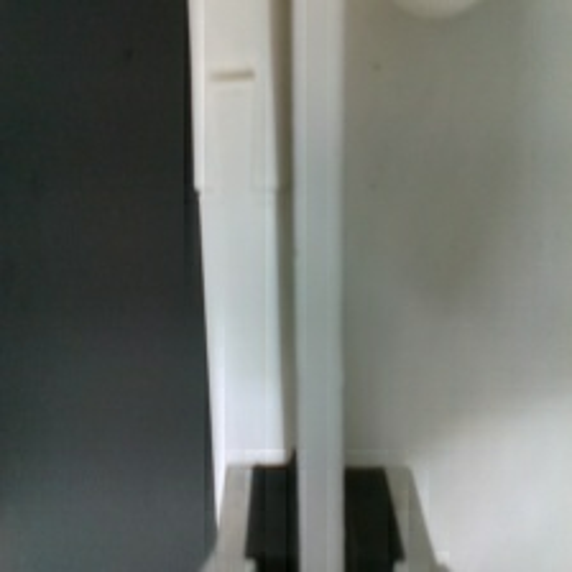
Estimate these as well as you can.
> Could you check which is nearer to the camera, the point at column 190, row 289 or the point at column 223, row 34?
The point at column 223, row 34
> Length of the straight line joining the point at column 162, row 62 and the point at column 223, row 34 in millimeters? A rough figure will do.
Roughly 46 mm
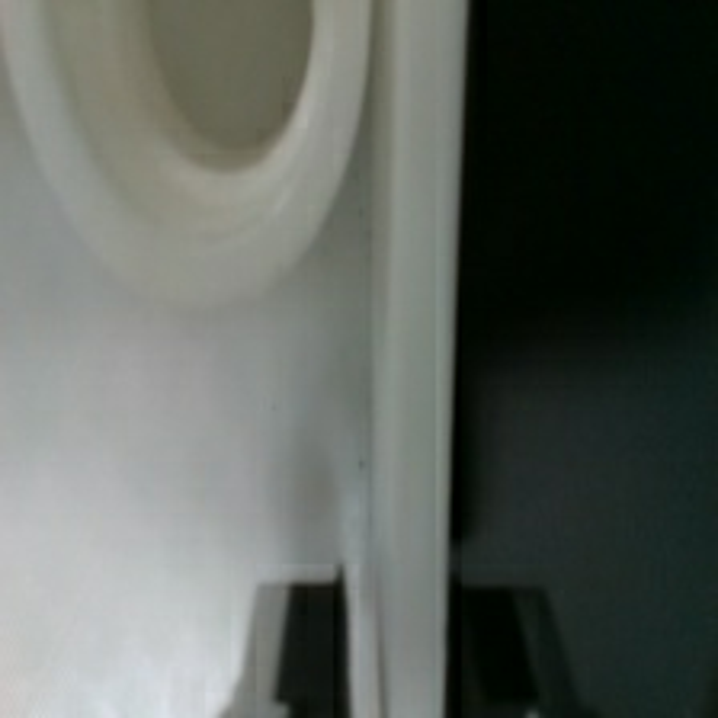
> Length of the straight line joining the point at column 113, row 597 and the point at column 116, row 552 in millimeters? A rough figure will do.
Roughly 5 mm
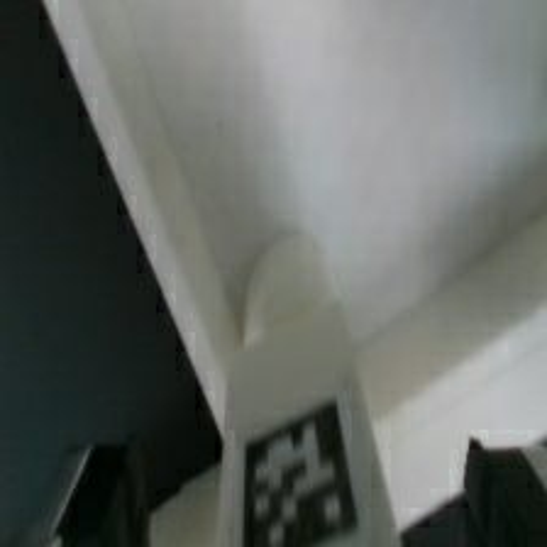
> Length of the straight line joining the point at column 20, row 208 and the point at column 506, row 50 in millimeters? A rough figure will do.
Roughly 155 mm
